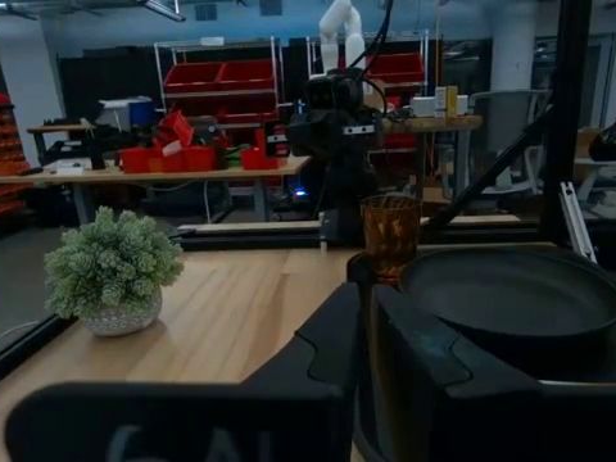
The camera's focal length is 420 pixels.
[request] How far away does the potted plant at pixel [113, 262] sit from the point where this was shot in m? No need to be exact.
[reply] 0.5
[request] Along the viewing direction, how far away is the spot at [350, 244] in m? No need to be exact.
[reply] 0.8
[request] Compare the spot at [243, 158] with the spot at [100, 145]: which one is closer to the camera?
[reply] spot at [243, 158]
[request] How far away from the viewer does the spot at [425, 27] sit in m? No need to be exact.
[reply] 4.0
